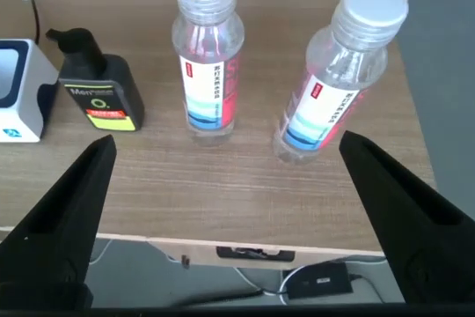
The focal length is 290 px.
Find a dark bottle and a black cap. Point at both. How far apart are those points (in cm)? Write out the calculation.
Dark bottle: at (96, 79), depth: about 27.8 cm
Black cap: at (78, 47), depth: about 25.2 cm
Gap across the image: about 2.3 cm
Depth gap = 27.8 - 25.2 = 2.6 cm
Straight-line distance = sqrt(gap across the image^2 + depth gap^2) = sqrt(2.3^2 + 2.6^2) = 3.5 cm
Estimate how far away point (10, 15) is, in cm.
46.0
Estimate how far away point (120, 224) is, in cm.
32.8
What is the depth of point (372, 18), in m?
0.170
